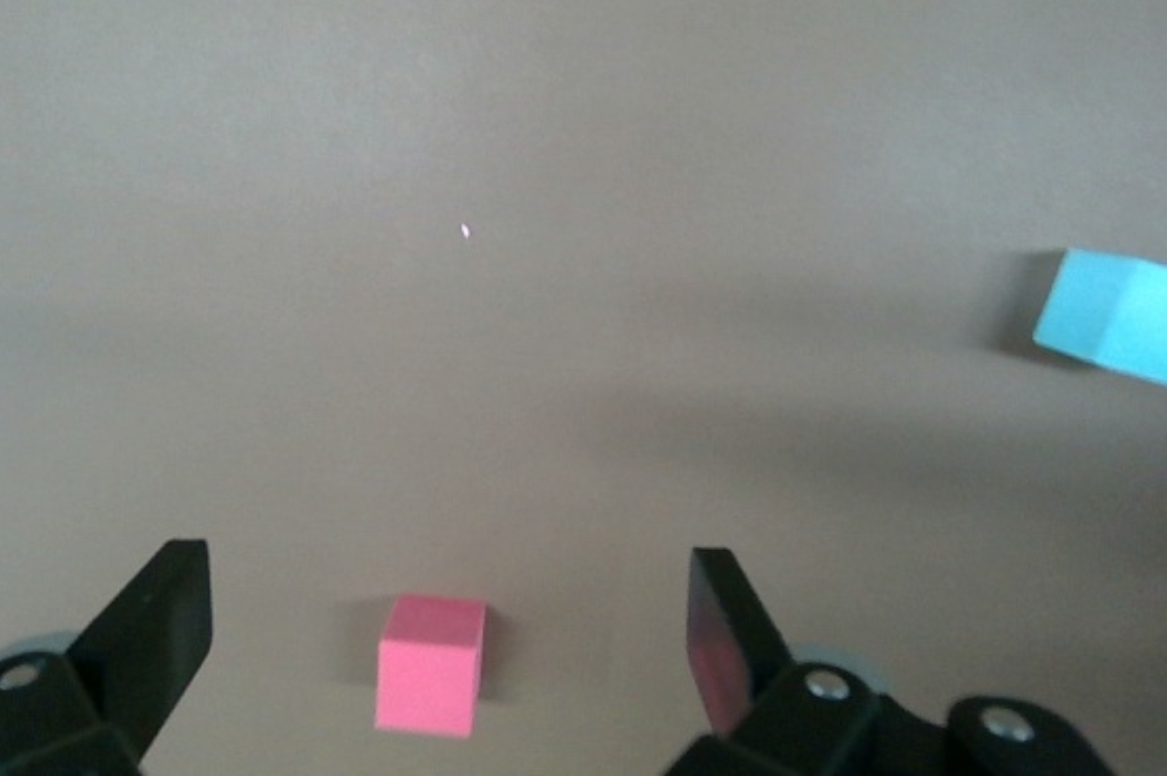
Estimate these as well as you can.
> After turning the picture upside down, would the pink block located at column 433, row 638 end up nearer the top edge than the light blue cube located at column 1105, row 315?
Yes.
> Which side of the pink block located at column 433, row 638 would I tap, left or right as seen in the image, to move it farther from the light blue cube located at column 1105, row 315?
Right.
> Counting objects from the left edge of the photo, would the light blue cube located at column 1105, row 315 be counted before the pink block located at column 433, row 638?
No.
